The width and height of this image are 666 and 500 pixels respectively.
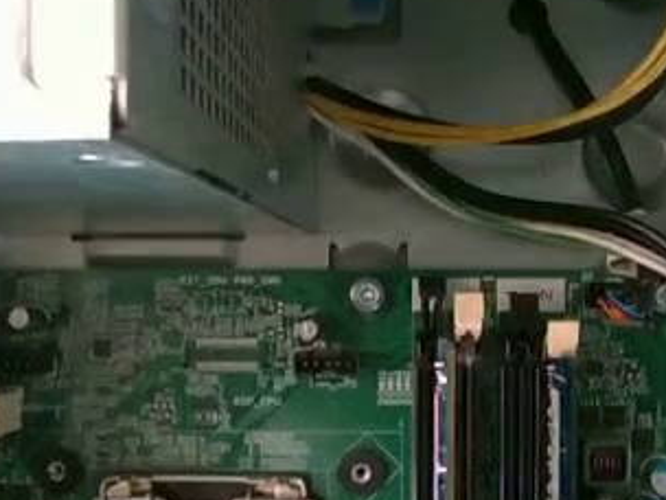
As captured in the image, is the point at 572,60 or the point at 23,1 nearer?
the point at 23,1

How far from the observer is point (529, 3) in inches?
8.59

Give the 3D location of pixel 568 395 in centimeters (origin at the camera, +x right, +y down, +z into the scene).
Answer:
(5.3, 3.3, 19.1)

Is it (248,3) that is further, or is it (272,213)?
(272,213)

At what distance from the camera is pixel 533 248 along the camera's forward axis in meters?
0.211

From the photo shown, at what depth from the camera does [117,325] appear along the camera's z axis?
216 mm

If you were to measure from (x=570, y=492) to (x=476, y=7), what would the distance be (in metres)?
0.121

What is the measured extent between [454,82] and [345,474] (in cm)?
10.1

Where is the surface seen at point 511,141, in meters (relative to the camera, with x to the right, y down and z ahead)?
(0.038, -0.023, 0.186)

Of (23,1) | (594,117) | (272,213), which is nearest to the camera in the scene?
(23,1)

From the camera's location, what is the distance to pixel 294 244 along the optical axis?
21.9 cm

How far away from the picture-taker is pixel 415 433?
0.204 meters

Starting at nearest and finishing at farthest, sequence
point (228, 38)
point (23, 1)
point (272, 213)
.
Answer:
point (23, 1)
point (228, 38)
point (272, 213)

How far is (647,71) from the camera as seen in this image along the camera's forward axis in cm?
17.0

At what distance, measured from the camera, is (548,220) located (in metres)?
0.205

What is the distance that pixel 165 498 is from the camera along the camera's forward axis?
8.27 inches

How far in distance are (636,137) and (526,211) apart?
1.49 inches

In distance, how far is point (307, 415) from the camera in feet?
0.690

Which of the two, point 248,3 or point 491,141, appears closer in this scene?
point 248,3

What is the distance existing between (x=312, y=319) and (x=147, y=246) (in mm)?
45

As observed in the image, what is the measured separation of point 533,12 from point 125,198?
127 millimetres

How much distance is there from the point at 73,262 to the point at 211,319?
1.51 inches

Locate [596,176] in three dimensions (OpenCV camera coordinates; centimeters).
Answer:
(6.6, -1.8, 21.5)
